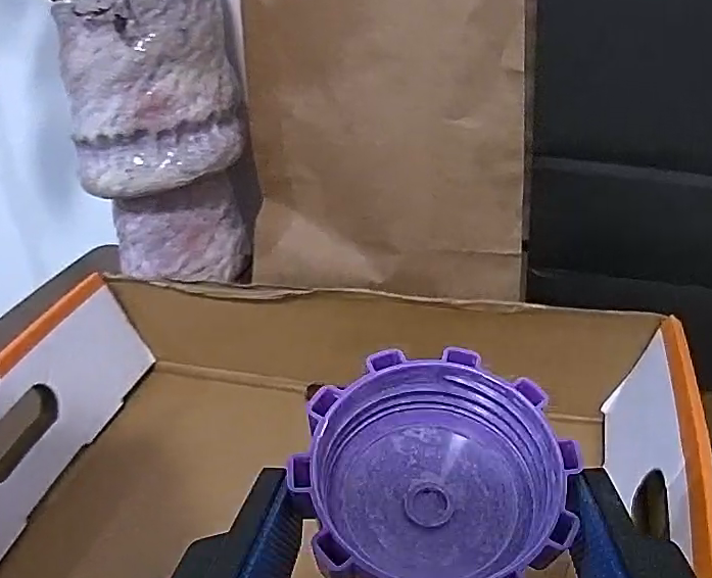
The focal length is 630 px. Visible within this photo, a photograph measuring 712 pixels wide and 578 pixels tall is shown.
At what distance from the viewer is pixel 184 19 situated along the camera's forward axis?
0.372 metres

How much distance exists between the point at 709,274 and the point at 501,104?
15.1 cm

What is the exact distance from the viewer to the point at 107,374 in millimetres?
347

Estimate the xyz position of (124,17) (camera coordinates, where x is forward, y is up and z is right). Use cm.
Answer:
(34.8, 16.8, -14.8)

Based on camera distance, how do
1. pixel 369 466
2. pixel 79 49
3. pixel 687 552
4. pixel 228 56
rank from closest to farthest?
pixel 369 466 < pixel 687 552 < pixel 79 49 < pixel 228 56

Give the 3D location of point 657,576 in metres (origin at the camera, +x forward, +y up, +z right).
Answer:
(0.073, -0.040, 0.041)

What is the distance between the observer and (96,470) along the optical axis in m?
0.310

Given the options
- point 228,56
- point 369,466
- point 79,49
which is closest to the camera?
point 369,466

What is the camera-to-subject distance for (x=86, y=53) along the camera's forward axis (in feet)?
1.194

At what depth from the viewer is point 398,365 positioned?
0.119 m

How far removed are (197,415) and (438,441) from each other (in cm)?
25.8

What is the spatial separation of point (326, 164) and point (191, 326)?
13.6 centimetres

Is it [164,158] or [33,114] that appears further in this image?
[33,114]

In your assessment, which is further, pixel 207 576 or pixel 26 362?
pixel 26 362

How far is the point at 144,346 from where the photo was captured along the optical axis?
1.238 ft

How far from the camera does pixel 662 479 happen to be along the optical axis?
20.7cm

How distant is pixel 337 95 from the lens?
38.4 cm

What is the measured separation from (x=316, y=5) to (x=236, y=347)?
21.7 cm

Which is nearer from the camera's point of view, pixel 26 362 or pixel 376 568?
pixel 376 568

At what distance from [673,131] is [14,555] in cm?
38.4

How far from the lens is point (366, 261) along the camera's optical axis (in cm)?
41.3

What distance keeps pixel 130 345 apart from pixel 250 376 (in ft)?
0.258

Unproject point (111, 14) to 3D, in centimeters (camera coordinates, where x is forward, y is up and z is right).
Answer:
(34.7, 17.1, -15.7)
